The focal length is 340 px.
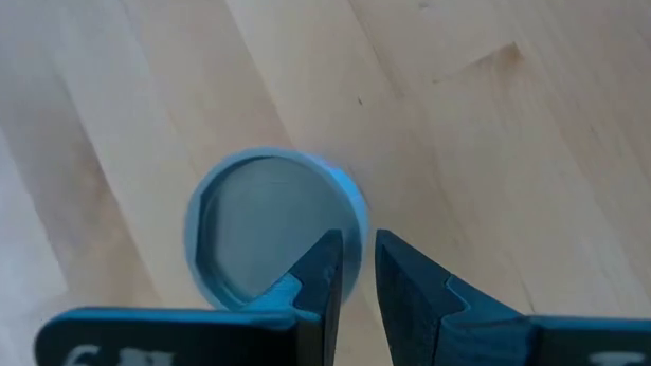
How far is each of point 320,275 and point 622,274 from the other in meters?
0.118

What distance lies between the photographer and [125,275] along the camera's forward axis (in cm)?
16.6

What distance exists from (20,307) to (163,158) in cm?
11.9

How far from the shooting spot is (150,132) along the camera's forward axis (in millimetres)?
161

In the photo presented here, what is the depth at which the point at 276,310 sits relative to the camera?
0.058 metres

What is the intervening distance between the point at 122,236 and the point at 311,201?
0.328 feet

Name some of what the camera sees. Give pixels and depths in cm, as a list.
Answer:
- short blue can (269, 225): 14.1 cm

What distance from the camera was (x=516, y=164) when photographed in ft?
0.418

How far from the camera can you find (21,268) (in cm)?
18.0

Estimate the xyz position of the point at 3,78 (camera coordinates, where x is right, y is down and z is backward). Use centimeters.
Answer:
(-17.0, -5.5, -17.9)

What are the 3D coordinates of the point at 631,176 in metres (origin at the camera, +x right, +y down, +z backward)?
(0.107, -0.002, -0.119)

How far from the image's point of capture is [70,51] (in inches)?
6.66

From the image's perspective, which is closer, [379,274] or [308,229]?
[379,274]

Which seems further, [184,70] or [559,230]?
[184,70]

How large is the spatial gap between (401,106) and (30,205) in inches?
7.66

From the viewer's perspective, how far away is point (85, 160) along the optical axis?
169 mm

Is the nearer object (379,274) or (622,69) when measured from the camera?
(379,274)

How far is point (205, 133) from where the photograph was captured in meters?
0.154
